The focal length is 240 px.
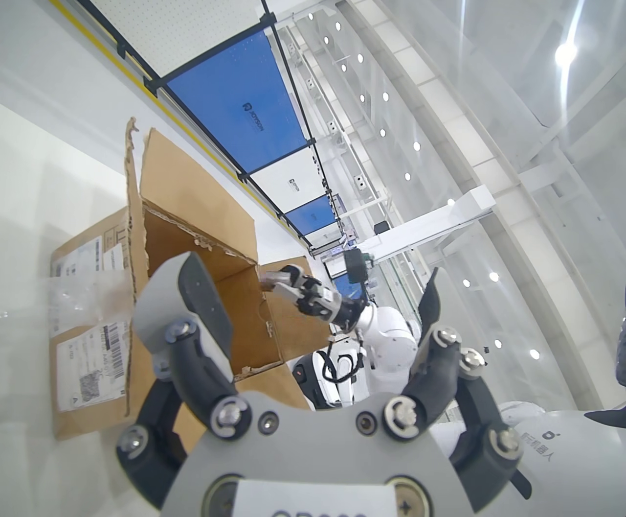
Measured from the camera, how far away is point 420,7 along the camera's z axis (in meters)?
4.277

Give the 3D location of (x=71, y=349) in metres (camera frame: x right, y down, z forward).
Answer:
(-0.273, 0.101, 0.239)

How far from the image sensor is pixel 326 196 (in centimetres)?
410.4

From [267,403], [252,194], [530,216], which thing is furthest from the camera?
[530,216]

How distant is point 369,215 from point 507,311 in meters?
3.934

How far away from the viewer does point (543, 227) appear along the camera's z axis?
4093 mm

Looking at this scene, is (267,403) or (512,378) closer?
(267,403)

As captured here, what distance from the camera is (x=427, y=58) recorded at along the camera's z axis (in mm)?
4670

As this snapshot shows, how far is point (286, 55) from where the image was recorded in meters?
2.048

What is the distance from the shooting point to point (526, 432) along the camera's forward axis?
0.352 m

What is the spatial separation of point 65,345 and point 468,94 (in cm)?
622.7

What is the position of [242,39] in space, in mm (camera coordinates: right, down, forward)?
(-614, -1754, 1771)

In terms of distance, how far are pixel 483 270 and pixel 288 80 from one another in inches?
219.63

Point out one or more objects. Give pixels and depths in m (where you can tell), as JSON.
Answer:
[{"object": "ceiling lamp", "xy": [567, 53]}, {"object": "roof beam", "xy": [469, 147], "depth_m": 4.430}]

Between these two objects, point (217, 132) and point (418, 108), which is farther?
point (418, 108)

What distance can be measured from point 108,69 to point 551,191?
5985 mm

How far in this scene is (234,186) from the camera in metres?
2.806

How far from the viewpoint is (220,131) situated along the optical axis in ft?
8.045
